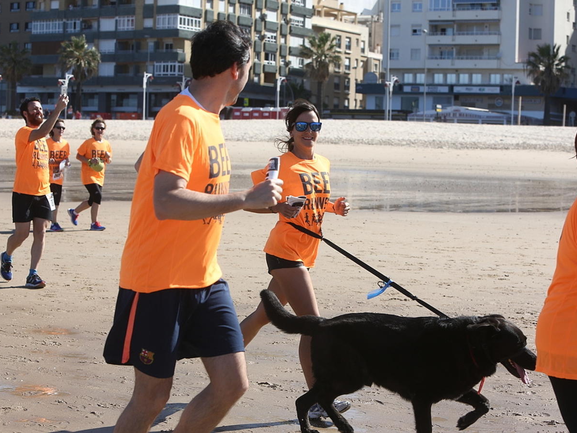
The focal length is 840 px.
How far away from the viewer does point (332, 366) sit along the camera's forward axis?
14.5ft

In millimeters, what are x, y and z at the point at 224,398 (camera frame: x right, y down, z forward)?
(-262, 746, 3442)

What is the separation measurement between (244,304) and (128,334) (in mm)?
4371

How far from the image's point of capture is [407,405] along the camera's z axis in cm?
516

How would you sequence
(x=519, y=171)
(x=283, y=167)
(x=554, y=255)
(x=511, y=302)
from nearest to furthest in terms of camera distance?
(x=283, y=167)
(x=511, y=302)
(x=554, y=255)
(x=519, y=171)

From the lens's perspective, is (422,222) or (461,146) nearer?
(422,222)

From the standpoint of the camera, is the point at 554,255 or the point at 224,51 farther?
the point at 554,255

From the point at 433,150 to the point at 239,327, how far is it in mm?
32482

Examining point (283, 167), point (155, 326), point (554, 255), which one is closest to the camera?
point (155, 326)

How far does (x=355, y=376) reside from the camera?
14.3 feet

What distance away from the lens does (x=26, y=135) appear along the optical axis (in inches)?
345

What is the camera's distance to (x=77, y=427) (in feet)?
15.0

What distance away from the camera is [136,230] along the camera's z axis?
3.38 metres

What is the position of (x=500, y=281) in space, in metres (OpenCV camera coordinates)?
(2.28, 0.70, 8.99)

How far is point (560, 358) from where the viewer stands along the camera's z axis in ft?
10.3

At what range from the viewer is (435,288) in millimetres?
8550

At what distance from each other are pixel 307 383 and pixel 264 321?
19.3 inches

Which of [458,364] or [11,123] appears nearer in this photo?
[458,364]

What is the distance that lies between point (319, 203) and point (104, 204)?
39.5ft

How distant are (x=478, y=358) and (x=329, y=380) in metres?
0.83

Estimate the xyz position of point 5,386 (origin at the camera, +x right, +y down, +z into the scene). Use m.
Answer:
(-1.76, 1.05, 5.22)

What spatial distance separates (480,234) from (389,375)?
9.08 m

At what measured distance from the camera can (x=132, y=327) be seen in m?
3.37
